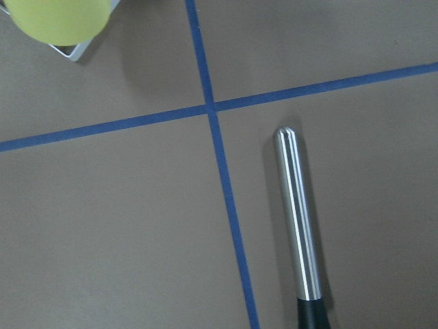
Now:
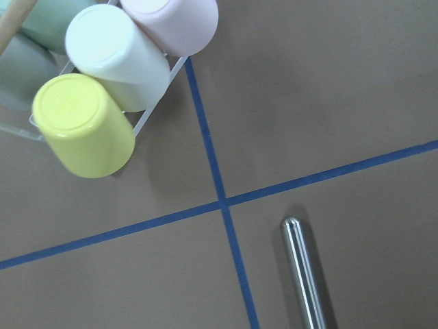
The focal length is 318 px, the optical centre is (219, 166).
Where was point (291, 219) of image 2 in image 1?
[287, 129]
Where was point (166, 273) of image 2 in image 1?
[140, 180]
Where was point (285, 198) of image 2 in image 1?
[280, 107]
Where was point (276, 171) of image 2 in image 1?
[274, 76]
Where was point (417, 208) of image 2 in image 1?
[412, 130]
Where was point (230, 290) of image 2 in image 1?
[211, 202]
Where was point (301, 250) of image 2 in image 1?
[294, 161]
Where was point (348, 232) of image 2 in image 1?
[342, 149]
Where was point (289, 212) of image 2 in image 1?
[284, 122]
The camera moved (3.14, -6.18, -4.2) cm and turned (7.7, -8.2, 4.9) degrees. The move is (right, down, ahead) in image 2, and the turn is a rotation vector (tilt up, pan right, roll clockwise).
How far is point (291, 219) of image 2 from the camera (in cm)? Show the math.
Same point in image 1: (287, 129)
Lens distortion: small
Without the rotation = (287, 129) rotated by (-7.7, 8.2, -4.9) degrees = (334, 163)
Shift in y = 163 − 219 = -56 px
Pixels from centre = 163 − 166 = -3 px
Depth = (focal length × move down − pixels from centre × move ahead) / shift = (318 × (-6.18) − (-3) × (-4.2)) / (-56) = (-1965.24 − 12.6) / (-56) = -1977.84 / (-56) = 35.3 cm
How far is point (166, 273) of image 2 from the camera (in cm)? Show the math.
Same point in image 1: (140, 180)
Lens distortion: small
Without the rotation = (140, 180) rotated by (-7.7, 8.2, -4.9) degrees = (189, 227)
Shift in y = 227 − 273 = -46 px
Pixels from centre = 227 − 166 = 61 px
Depth = (focal length × move down − pixels from centre × move ahead) / shift = (318 × (-6.18) − 61 × (-4.2)) / (-46) = (-1965.24 − (-256.2)) / (-46) = -1709.04 / (-46) = 37.2 cm
